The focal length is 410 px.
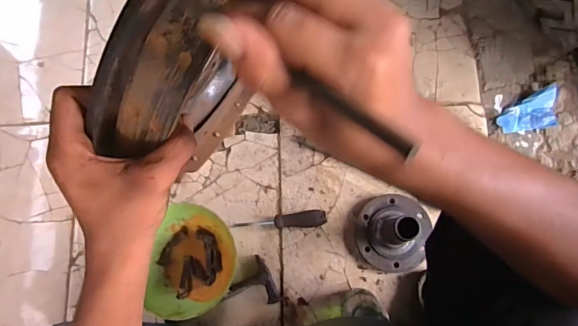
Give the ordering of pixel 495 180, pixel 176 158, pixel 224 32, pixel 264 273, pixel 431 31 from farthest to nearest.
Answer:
1. pixel 431 31
2. pixel 264 273
3. pixel 176 158
4. pixel 495 180
5. pixel 224 32

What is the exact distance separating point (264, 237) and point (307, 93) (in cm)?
59.2

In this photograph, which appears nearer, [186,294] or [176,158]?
[176,158]

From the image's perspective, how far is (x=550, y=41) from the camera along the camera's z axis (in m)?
0.759

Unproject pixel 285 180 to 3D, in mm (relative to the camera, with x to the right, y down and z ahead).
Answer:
(-6, 34, 766)

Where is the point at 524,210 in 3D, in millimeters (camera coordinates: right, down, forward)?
(149, 30, 255)

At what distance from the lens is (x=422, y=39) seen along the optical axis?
81.6 centimetres

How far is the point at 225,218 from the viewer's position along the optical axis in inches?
29.85

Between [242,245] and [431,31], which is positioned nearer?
[242,245]

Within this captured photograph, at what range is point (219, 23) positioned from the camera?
162 millimetres

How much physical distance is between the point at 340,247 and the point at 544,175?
0.489 meters

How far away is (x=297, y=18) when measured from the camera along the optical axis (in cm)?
17.3

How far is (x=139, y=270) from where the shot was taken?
11.48 inches

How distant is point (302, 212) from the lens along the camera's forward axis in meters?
0.735

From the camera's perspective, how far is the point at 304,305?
0.712m

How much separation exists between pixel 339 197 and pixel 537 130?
388 millimetres

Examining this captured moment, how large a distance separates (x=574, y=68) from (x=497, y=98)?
0.508 ft

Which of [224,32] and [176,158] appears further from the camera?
[176,158]

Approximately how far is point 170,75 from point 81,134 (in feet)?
0.243

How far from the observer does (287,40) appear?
0.172 meters

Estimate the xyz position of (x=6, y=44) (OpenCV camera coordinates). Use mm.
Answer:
(-572, -238, 839)

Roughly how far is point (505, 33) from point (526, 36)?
0.124 feet

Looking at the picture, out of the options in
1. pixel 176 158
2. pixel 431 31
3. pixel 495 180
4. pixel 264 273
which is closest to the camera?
pixel 495 180
